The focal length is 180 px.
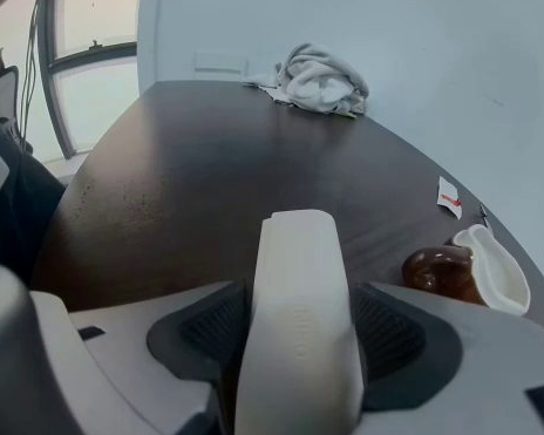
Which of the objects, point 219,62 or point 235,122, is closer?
point 235,122

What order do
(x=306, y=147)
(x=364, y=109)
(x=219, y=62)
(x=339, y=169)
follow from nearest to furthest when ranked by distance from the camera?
(x=339, y=169) < (x=306, y=147) < (x=364, y=109) < (x=219, y=62)

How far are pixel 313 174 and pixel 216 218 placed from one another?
15.0 cm

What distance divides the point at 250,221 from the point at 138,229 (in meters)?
0.11

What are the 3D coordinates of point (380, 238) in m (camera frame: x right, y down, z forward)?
(0.122, 0.027, 0.179)

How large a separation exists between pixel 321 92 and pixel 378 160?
0.894 ft

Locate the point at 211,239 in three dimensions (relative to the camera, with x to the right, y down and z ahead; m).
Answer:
(-0.053, 0.020, 0.156)

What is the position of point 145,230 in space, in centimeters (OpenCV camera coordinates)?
(-11.6, 1.4, 15.0)

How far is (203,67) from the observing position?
953mm

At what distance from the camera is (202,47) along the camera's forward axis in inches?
33.71

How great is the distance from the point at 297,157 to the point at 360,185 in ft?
0.36

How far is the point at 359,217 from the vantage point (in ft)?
0.65

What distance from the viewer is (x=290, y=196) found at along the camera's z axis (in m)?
0.21

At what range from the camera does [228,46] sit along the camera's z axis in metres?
0.89

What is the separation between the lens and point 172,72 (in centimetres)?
90.6

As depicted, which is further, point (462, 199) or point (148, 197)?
point (462, 199)

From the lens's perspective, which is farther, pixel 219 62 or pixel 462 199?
pixel 219 62

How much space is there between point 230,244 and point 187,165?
0.431 feet

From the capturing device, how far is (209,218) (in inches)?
6.70

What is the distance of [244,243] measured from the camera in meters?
0.16

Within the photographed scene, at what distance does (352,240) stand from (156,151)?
0.28 m

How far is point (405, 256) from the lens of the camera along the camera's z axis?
0.545 ft

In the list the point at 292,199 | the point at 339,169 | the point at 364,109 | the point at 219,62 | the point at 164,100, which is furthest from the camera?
the point at 219,62
